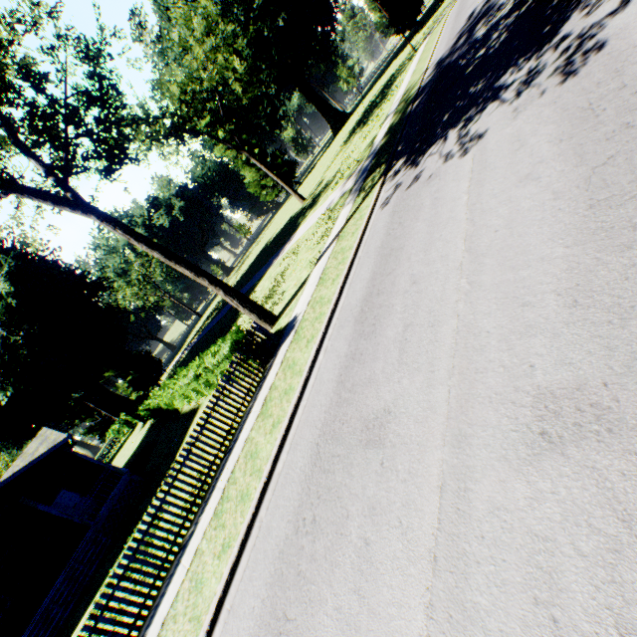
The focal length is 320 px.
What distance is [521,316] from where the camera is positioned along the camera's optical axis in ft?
13.9

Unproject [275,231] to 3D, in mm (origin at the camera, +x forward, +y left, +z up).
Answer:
(47094, 6402, 12877)

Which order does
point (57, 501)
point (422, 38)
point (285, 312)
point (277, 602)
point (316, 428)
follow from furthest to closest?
1. point (422, 38)
2. point (57, 501)
3. point (285, 312)
4. point (316, 428)
5. point (277, 602)

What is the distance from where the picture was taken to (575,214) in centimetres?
449

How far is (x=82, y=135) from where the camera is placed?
1276 cm

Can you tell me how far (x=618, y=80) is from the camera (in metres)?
5.43

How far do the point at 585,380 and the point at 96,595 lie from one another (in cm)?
1774

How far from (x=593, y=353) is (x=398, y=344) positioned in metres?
3.09

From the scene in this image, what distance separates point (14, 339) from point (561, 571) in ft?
117

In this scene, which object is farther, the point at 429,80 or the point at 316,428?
the point at 429,80

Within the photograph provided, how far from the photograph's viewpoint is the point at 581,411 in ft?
10.1

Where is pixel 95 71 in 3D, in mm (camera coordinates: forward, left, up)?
(11789, 8271, 9155)

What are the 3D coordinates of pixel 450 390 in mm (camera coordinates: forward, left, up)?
(4469, -1850, -1012)

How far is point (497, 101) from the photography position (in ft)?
30.0

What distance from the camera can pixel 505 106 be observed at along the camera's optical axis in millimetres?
8469

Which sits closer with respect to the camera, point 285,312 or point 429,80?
point 285,312

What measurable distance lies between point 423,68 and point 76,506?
3751cm

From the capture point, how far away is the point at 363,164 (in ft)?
64.9

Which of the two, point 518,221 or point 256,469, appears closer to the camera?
point 518,221

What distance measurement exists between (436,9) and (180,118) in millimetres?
43837

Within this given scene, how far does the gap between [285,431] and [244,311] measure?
25.5ft

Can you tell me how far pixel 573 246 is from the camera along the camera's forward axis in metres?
4.21

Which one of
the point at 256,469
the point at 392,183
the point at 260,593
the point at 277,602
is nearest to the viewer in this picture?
the point at 277,602
